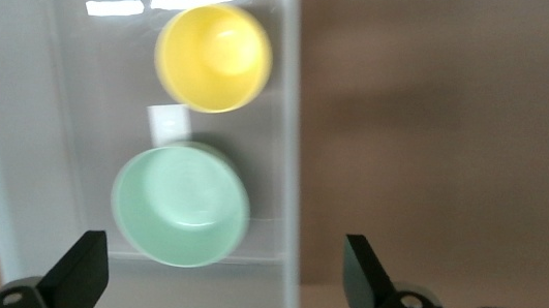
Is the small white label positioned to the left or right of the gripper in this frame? left
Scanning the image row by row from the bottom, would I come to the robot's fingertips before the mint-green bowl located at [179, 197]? yes
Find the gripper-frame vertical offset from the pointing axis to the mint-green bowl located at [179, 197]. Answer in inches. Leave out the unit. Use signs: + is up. -2.1
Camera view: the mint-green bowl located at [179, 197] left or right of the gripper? left
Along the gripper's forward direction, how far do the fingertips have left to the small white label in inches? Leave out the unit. 8.8
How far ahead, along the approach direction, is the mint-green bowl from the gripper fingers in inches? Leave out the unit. 9.2
